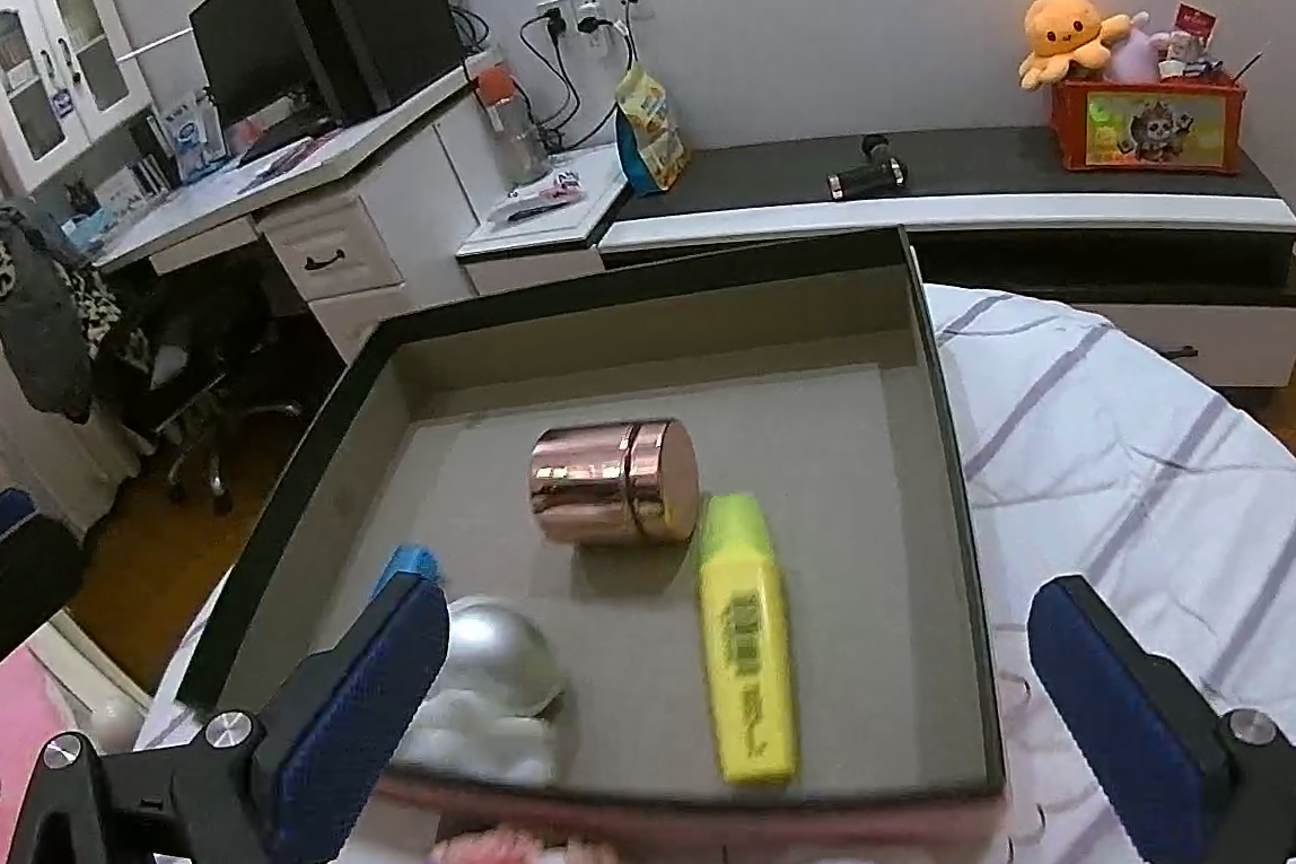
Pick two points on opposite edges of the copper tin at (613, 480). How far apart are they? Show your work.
Real size ≈ 4.4 cm
Opposite edges: (610, 422), (617, 545)
Size in pixels = √((617 − 610)² + (545 − 422)²) = 123 px
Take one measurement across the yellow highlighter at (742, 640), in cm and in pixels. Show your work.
Real size ≈ 2.7 cm
Opposite edges: (701, 644), (788, 636)
Size in pixels = √((788 − 701)² + (644 − 636)²) = 87 px
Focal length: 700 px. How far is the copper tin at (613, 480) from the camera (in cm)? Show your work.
Depth = focal length × real size ÷ size in pixels = 700 × 4.4 ÷ 123 = 25.0 cm
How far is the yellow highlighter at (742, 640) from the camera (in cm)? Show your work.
Depth = focal length × real size ÷ size in pixels = 700 × 2.7 ÷ 87 = 21.7 cm
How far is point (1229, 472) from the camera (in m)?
0.21
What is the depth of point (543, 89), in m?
1.35
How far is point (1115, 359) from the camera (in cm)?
27.4
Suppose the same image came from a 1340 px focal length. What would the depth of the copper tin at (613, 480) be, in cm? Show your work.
Depth = focal length × real size ÷ size in pixels = 1340 × 4.4 ÷ 123 = 47.9 cm
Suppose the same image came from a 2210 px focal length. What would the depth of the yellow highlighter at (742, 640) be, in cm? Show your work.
Depth = focal length × real size ÷ size in pixels = 2210 × 2.7 ÷ 87 = 68.6 cm
